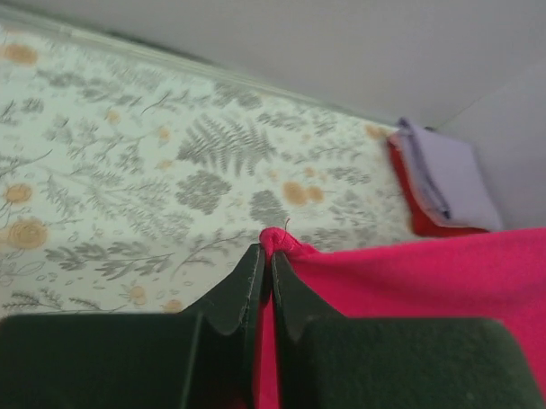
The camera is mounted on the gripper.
A straight line from the folded lavender shirt at (452, 177) to the surface at (215, 47) would be 19.0 in long.
Comparing how far the folded lavender shirt at (452, 177) and the surface at (215, 47) are from the camera, the farther is the folded lavender shirt at (452, 177).
Relative to the surface at (325, 306), the surface at (224, 232) is further back by 12.6 in.
The distance separating the surface at (434, 66) and the surface at (297, 225) is roughly 17.7 in.
Taking depth into account, the surface at (228, 241) and the surface at (224, 232) are 0.4 in apart.
In this image, the depth of the surface at (297, 225) is roughly 18.7 in.
The distance separating the surface at (107, 135) and the surface at (325, 306) is roughly 14.3 in.
